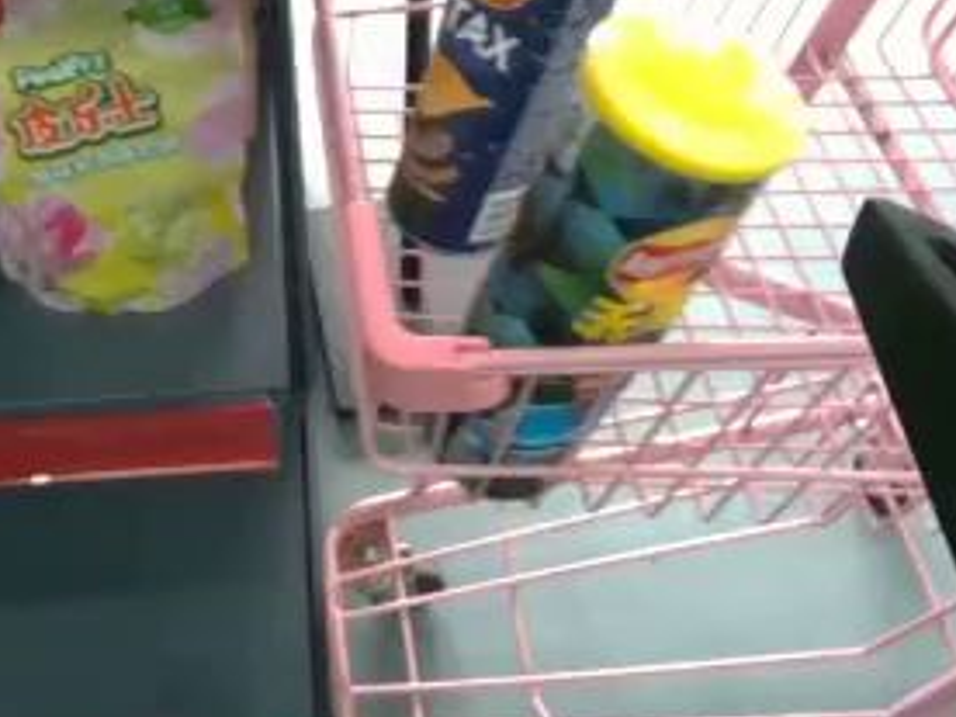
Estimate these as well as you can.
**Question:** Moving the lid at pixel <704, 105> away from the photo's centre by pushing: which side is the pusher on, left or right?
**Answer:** Left

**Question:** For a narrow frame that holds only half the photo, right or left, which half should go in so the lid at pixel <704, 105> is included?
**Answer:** Right

